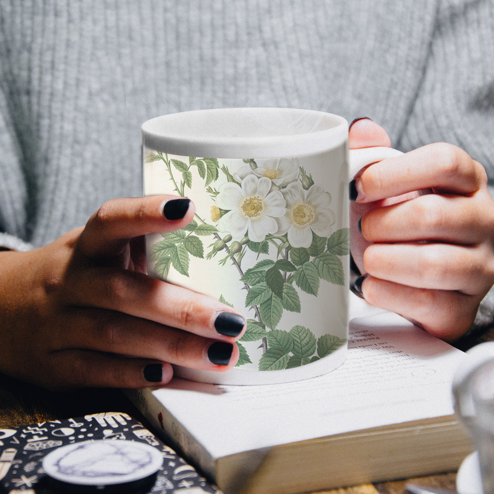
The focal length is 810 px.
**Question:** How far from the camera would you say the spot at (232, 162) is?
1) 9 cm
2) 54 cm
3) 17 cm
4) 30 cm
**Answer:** 4

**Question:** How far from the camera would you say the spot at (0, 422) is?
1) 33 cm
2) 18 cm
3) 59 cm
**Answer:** 1

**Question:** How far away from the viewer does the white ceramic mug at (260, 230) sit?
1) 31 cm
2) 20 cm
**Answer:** 1

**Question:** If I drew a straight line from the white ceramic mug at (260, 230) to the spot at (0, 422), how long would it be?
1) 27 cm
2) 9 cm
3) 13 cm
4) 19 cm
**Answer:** 3

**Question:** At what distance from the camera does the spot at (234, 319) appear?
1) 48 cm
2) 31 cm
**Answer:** 2

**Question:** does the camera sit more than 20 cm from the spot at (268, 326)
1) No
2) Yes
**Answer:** 2

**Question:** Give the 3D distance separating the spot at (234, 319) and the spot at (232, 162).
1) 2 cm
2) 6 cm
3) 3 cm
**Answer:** 2

